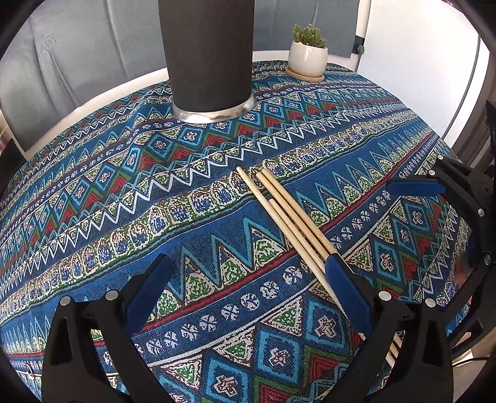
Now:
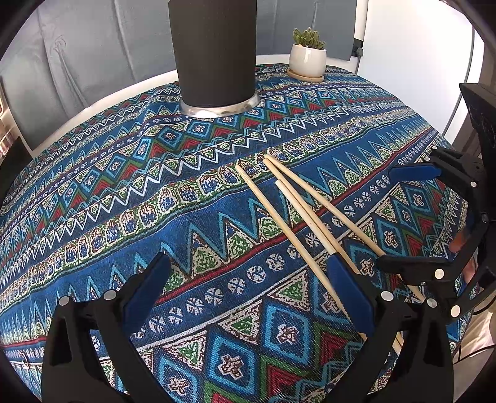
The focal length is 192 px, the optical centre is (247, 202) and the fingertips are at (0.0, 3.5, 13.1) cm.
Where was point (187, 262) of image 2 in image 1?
[181, 288]
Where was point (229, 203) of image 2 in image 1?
[223, 227]
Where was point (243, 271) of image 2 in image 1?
[236, 298]
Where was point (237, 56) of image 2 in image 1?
[232, 56]
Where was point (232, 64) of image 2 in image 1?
[227, 65]
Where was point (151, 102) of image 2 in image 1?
[142, 104]
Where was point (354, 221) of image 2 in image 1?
[351, 244]
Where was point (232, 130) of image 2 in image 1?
[226, 138]
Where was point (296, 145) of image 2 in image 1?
[293, 157]
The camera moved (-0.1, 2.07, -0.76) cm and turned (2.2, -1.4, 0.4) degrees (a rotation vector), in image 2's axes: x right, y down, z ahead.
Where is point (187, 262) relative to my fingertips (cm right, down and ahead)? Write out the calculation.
Same point in image 1: (181, 288)
Lens distortion: too large to triangulate
Depth ≈ 11.4 cm
Right of the camera ≈ -3.8 cm
Down from the camera ≈ 3.9 cm
From the fingertips = (right, down, depth) − fingertips = (-3.8, 3.9, 11.4) − (0.0, 3.5, 13.1) = (-3.8, 0.4, -1.7) cm
If I closed now, would that point be between the fingertips? maybe
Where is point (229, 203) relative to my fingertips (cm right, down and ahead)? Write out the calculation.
Same point in image 1: (223, 227)
Lens distortion: small
Corrected for the turn = (223, 227) rotated by (-2.2, 1.4, -0.4) degrees = (228, 235)
Shift in y = 235 − 203 = 32 px
Pixels from centre = 235 − 202 = 33 px
Depth = (focal length × move down − pixels from centre × move ahead) / shift = (192 × 2.07 − 33 × (-0.76)) / 32 = (397.44 − (-25.08)) / 32 = 422.52 / 32 = 13.2 cm
Right of the camera = (x − centre x) × depth / focal length = (229 − 247) × 13.2 / 192 = -1.2 cm
Down from the camera = (y − centre y) × depth / focal length = (203 − 202) × 13.2 / 192 = 0.1 cm
From the fingertips = (right, down, depth) − fingertips = (-1.2, 0.1, 13.2) − (0.0, 3.5, 13.1) = (-1.2, -3.4, 0.1) cm
If I closed now, would that point be between the fingertips? no
